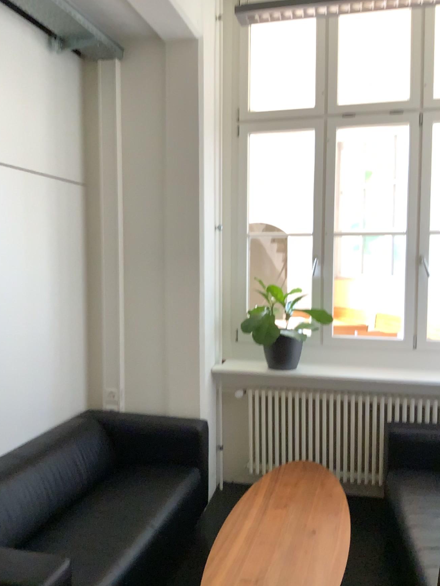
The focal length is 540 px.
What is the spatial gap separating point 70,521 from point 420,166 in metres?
2.98

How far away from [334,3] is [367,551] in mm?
2760

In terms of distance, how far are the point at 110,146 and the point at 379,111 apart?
1816mm

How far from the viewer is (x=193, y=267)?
3.45 metres

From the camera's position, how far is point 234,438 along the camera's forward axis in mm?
3890

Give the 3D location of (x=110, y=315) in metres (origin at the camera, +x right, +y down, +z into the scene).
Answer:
(-0.72, 0.15, 3.55)

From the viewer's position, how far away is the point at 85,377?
11.8 ft

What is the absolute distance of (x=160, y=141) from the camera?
3.48m

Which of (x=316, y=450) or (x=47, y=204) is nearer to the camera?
(x=47, y=204)

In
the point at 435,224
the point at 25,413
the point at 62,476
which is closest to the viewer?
the point at 62,476

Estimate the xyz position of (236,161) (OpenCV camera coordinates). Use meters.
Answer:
(0.12, -0.96, 3.92)

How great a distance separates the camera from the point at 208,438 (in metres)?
3.96

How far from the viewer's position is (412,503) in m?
2.63

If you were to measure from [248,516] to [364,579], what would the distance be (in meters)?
0.67

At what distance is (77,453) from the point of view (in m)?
2.82

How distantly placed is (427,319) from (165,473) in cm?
201

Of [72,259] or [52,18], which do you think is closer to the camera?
[52,18]

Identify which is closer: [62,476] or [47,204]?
[62,476]

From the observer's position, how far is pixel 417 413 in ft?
11.4

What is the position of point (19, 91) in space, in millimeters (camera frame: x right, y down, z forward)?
(-1068, -1078, 2861)

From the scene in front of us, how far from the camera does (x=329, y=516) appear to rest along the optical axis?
2663 mm

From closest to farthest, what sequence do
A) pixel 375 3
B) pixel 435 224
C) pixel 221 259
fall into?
1. pixel 375 3
2. pixel 435 224
3. pixel 221 259

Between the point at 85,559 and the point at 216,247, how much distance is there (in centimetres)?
226
